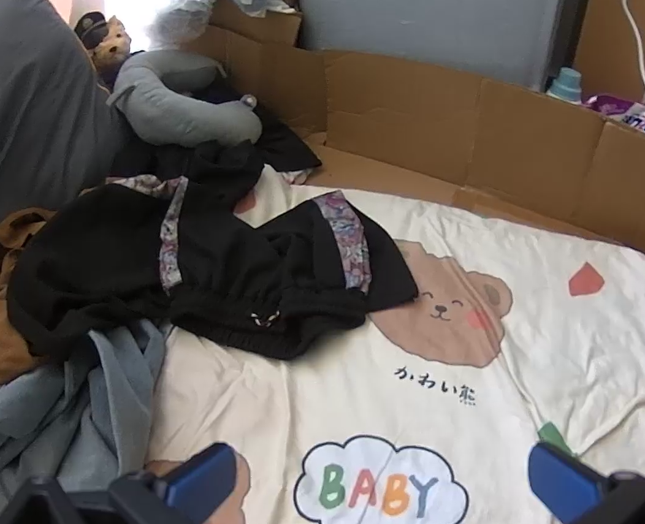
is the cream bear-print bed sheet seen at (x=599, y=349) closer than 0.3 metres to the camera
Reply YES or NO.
NO
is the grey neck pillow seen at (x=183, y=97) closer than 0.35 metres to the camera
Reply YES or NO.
NO
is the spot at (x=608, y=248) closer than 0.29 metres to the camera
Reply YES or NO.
NO
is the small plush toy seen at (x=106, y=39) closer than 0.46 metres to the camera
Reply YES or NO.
NO
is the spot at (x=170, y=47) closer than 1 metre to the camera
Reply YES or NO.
YES
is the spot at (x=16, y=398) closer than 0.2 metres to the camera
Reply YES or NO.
NO
